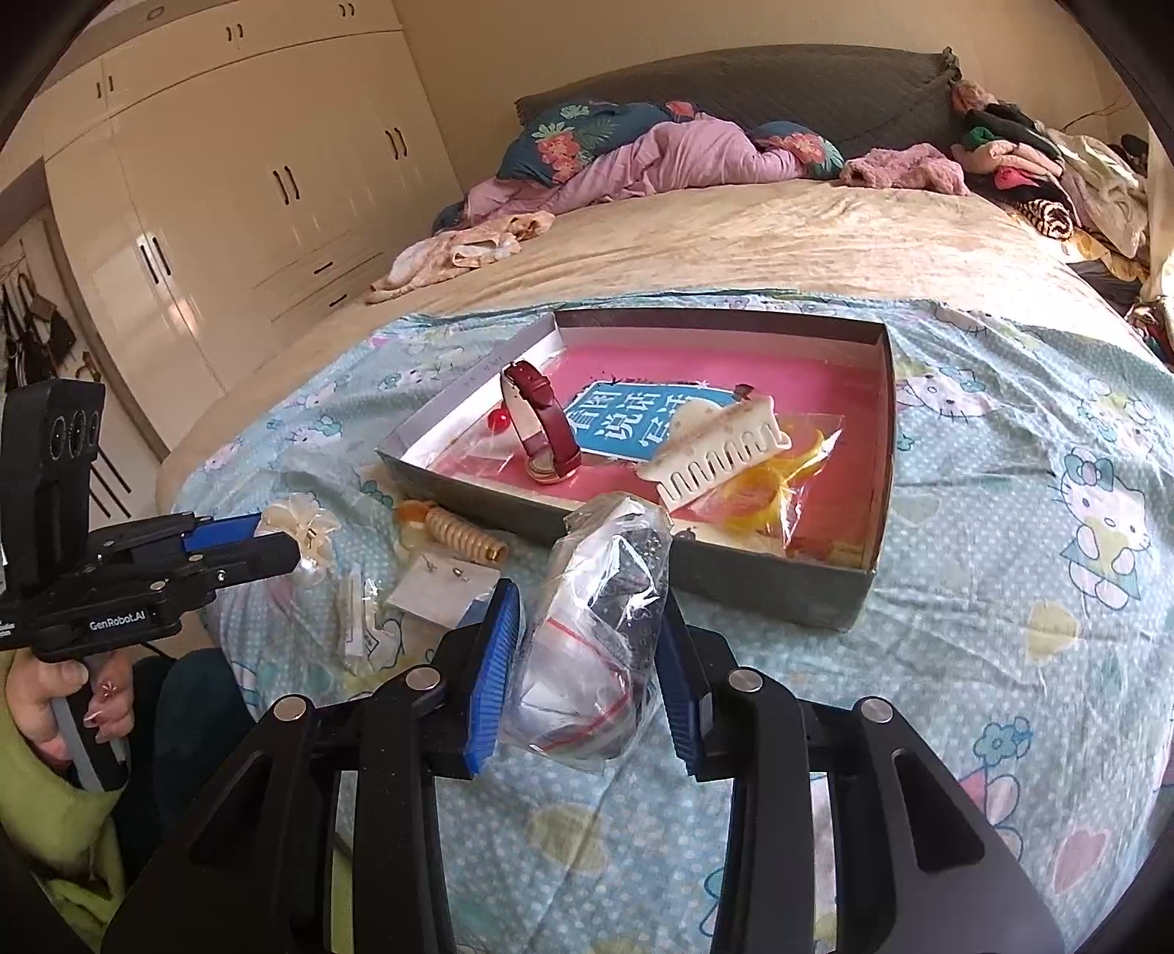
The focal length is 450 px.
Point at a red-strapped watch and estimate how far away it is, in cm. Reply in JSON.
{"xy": [540, 415], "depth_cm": 23.7}
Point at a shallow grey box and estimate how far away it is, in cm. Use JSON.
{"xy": [813, 594], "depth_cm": 14.9}
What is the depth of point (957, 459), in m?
0.193
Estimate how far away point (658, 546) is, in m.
0.117
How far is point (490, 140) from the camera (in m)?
2.122
